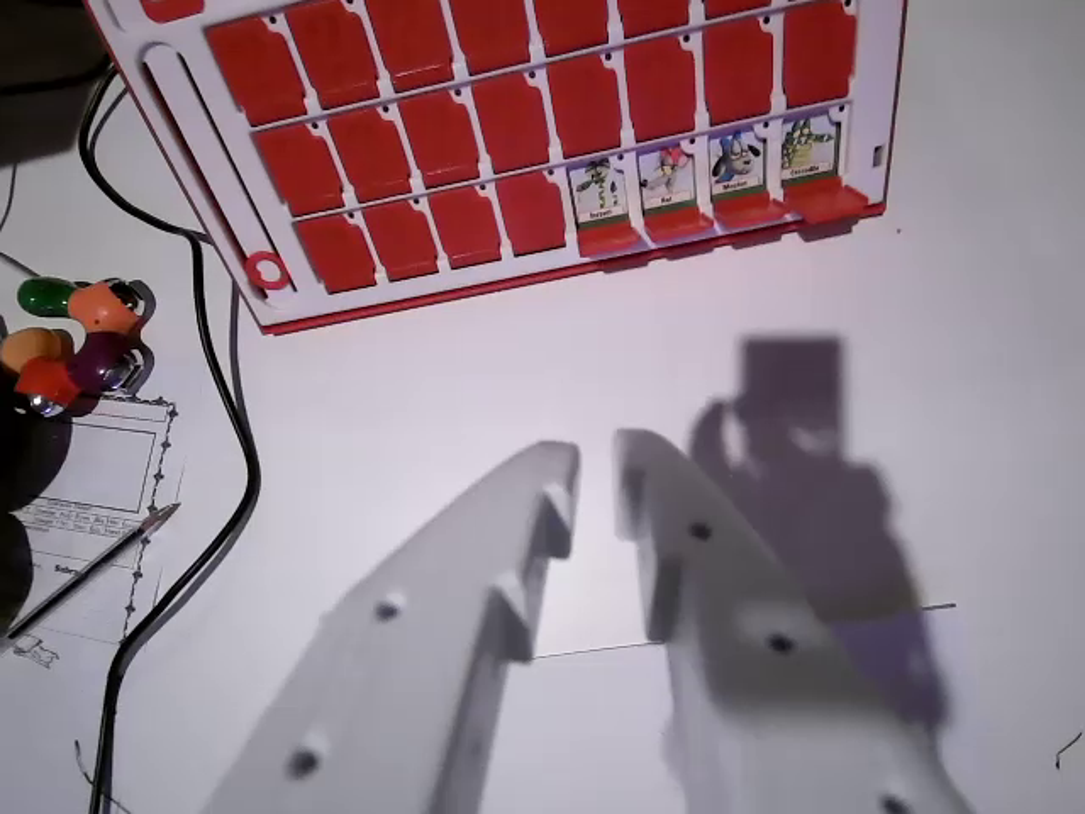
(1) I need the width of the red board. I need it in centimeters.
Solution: Around 2.7 centimetres.
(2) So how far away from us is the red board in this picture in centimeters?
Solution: Around 24.7 centimetres.
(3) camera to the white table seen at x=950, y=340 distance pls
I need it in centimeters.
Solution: Around 26.9 centimetres.
